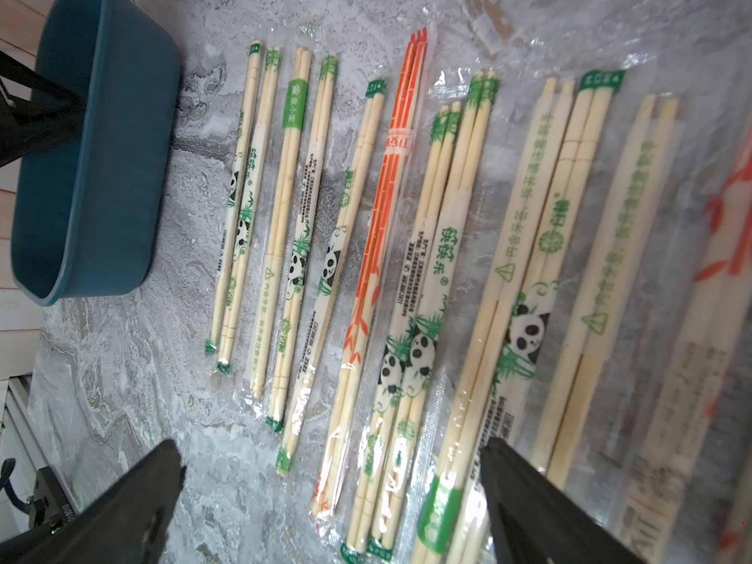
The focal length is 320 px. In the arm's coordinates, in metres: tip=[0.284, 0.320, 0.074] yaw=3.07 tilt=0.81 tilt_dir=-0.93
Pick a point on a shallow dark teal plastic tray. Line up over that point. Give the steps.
Shallow dark teal plastic tray: at (90, 189)
Spot straight below the gripper: (409, 414)
Gap right in the picture ≈ -0.210 m
Gap up in the picture ≈ 0.124 m
Picture right, in the arm's axes = (cos(yaw), sin(yaw)) = (cos(3.07), sin(3.07)) = (-0.997, 0.072)
Picture up, in the arm's axes = (-sin(yaw), cos(yaw)) = (-0.072, -0.997)
Move = gap right × picture right + gap up × picture up = -0.210 × (-0.997, 0.072) + 0.124 × (-0.072, -0.997) = (0.200, -0.139) m
New position = tip + move = (0.284, 0.320) + (0.200, -0.139) = (0.484, 0.181) m
Distance to move = √(0.200² + (-0.139)²) = 0.244 m
Already lined up (within 0.02 m)? 0.244 ≥ 0.02, so no
